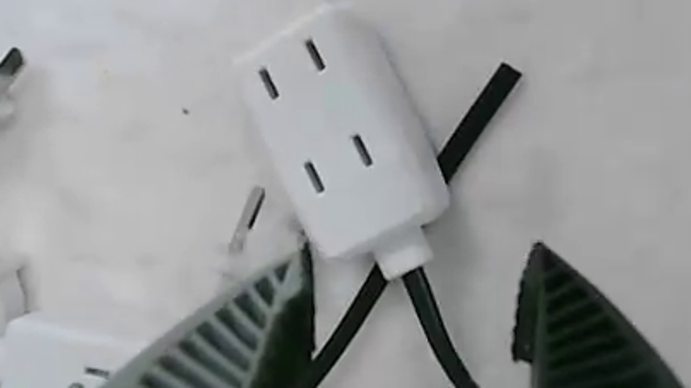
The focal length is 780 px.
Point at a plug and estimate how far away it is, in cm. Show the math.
Pixel: (349, 149)
Endpoints: (287, 30), (412, 269)
Size in pixels = √((412 − 287)² + (269 − 30)²) = 270 px
Actual size ≈ 5.7 cm
Depth = focal length × actual size / size in pixels = 780 × 5.7 / 270 = 16.5 cm
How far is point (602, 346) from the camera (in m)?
0.107
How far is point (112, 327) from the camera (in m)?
0.184
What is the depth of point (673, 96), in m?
0.152
